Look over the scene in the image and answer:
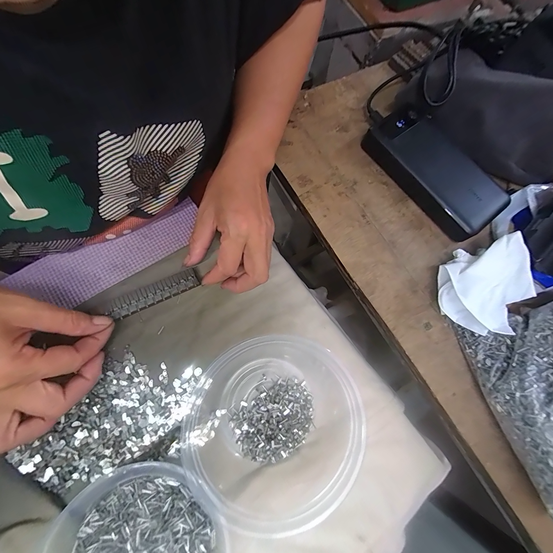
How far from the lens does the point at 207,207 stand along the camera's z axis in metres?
0.240

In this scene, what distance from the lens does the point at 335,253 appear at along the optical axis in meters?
0.266

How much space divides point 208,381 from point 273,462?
0.091 metres

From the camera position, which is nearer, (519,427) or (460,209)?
(519,427)

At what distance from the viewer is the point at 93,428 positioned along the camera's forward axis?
21.8 centimetres

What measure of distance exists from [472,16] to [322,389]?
1.715 ft

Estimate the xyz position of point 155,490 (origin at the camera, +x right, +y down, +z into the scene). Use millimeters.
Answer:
(-91, 161, 199)

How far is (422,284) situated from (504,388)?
0.104 metres

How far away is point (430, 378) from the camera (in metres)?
0.241

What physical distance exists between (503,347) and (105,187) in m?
0.360

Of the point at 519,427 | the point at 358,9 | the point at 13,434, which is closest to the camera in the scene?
the point at 13,434

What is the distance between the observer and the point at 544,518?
21.8cm

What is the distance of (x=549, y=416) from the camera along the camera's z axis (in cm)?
19.8

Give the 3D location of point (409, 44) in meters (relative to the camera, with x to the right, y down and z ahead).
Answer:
(0.169, -0.295, 0.337)

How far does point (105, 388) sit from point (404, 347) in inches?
10.71

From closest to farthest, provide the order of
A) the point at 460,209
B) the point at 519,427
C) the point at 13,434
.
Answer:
the point at 13,434, the point at 519,427, the point at 460,209

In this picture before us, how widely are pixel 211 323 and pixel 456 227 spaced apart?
10.46 inches

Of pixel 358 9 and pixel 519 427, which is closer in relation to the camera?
pixel 519 427

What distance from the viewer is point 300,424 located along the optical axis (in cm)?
24.7

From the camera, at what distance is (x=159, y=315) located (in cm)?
25.6

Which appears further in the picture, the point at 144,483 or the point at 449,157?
the point at 449,157

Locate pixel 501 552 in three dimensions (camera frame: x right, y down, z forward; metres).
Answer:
(0.256, 0.315, 0.302)

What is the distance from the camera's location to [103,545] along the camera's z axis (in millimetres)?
189
